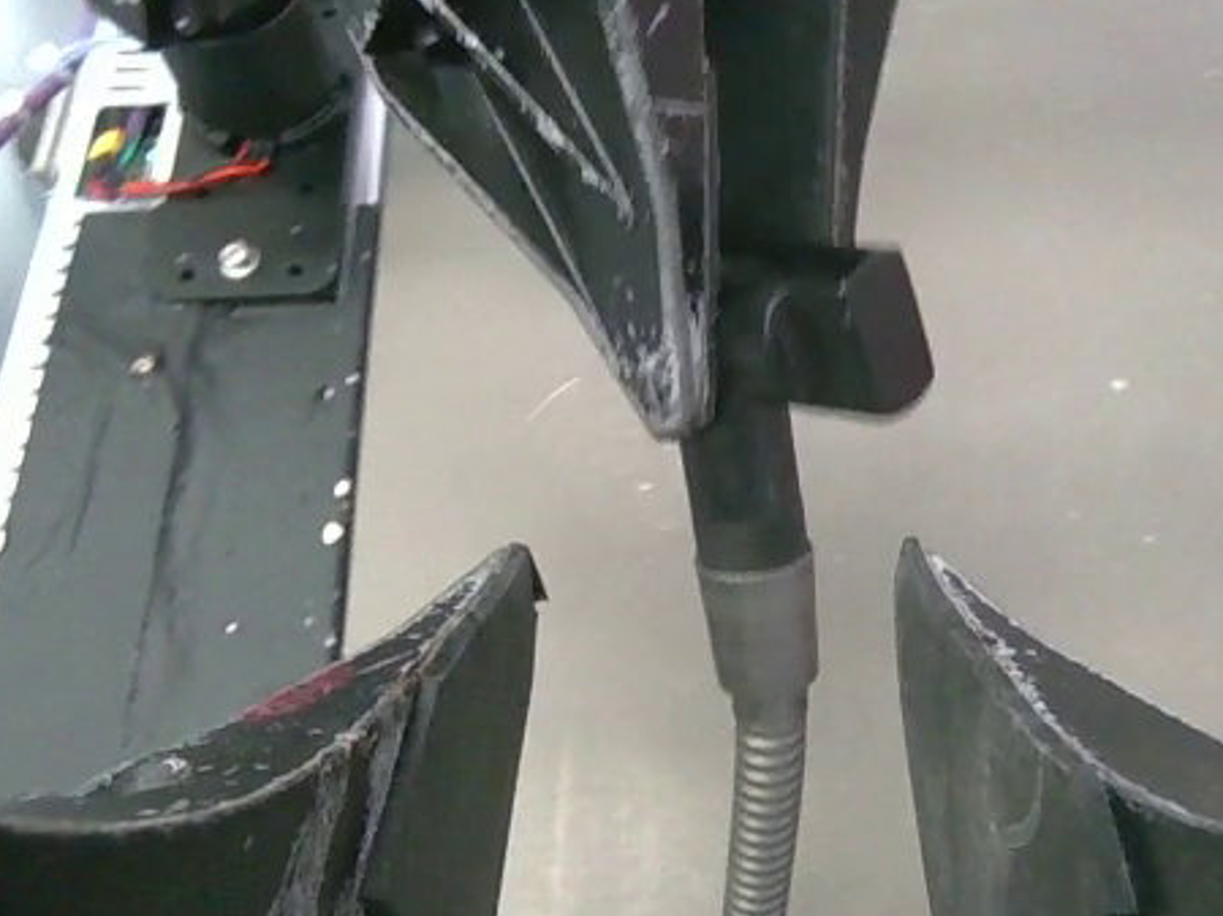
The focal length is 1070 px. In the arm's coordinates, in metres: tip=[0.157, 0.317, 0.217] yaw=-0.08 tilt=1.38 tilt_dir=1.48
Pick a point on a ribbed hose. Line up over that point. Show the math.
Ribbed hose: pixel (767, 746)
Going straight down, the gripper lands at: (708, 660)
Offset right in the image ≈ 0.011 m
Offset up in the image ≈ -0.013 m
Image right, in the arm's axes = (cos(yaw), sin(yaw)) = (cos(-0.08), sin(-0.08)) = (0.997, -0.080)
Image up, in the arm's axes = (-sin(yaw), cos(yaw)) = (0.080, 0.997)
Move = offset right * image right + offset up * image up = 0.011 * (0.997, -0.080) + (-0.013) * (0.080, 0.997) = (0.010, -0.014) m
Goal = tip + move = (0.157, 0.317) + (0.010, -0.014) = (0.167, 0.303) m
Length of the move = sqrt(0.010^2 + (-0.014)^2) = 0.017 m
Already lined up (within 0.02 m)? 0.017 < 0.02, so yes
